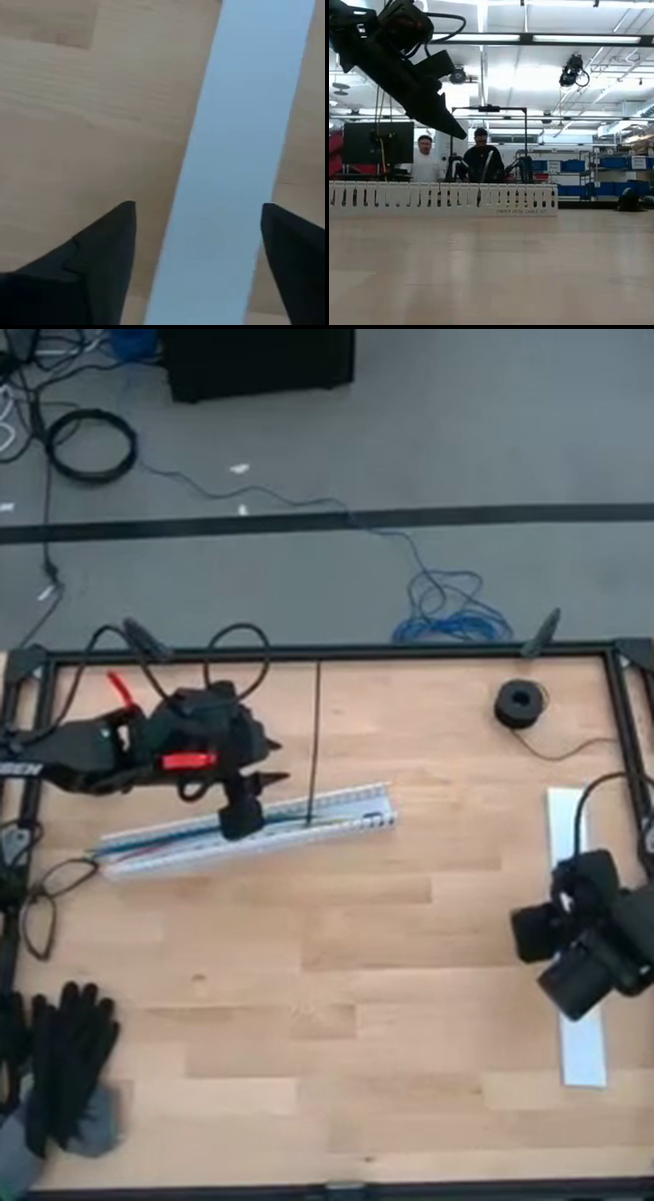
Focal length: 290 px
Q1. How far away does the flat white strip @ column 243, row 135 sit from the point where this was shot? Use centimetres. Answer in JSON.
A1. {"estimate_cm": 16}

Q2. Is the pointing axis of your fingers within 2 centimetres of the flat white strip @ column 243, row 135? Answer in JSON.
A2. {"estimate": false}

